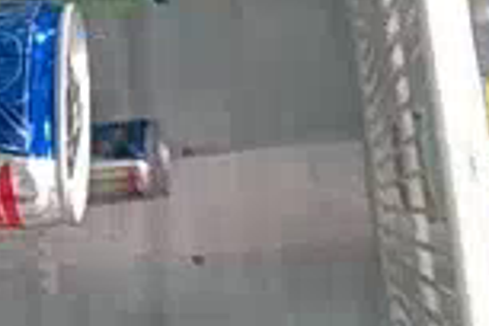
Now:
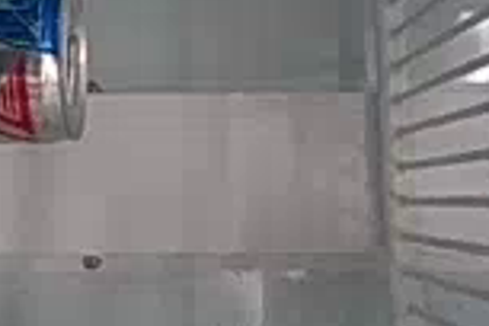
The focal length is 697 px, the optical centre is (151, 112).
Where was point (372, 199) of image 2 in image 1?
[368, 208]
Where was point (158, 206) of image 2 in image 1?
[233, 222]
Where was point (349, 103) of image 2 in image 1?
[350, 146]
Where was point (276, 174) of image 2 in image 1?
[305, 196]
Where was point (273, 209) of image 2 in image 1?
[305, 218]
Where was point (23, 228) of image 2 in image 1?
[155, 242]
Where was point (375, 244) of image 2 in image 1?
[374, 236]
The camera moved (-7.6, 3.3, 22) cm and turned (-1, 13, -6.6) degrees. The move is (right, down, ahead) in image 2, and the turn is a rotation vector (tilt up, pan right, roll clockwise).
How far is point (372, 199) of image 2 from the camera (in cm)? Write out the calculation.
Same point in image 1: (368, 208)
Lens distortion: small
Without the rotation = (368, 208) rotated by (1, -13, 6.6) degrees = (192, 206)
Shift in x = 192 − 372 = -180 px
Pixels from centre = 192 − 151 = 41 px
Depth = (focal length × move right − pixels from centre × move ahead) / shift = (697 × (-7.6) − 41 × 22) / (-180) = (-5297.2 − 902) / (-180) = -6199.2 / (-180) = 34.4 cm
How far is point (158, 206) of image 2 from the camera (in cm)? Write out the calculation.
Same point in image 1: (233, 222)
Lens distortion: small
Without the rotation = (233, 222) rotated by (1, -13, 6.6) degrees = (62, 209)
Shift in x = 62 − 158 = -96 px
Pixels from centre = 62 − 151 = -89 px
Depth = (focal length × move right − pixels from centre × move ahead) / shift = (697 × (-7.6) − (-89) × 22) / (-96) = (-5297.2 − (-1958)) / (-96) = -3339.2 / (-96) = 34.8 cm
